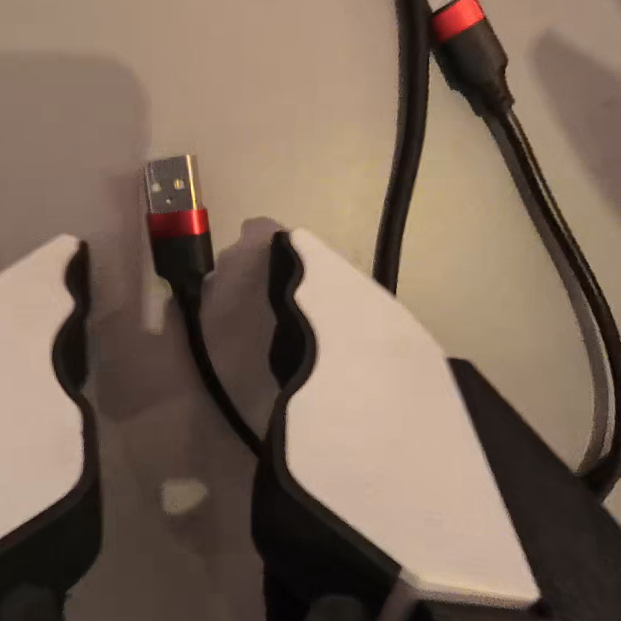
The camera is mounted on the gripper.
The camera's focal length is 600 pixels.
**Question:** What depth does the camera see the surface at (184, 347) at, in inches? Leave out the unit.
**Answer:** 5.9

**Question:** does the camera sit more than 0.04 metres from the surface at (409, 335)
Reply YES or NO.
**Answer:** YES

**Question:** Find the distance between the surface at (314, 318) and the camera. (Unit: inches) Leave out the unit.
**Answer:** 4.0

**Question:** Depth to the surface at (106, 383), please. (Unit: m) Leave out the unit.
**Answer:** 0.149

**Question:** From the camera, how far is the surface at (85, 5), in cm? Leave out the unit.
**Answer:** 12.9

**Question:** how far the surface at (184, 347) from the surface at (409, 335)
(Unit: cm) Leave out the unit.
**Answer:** 6.7

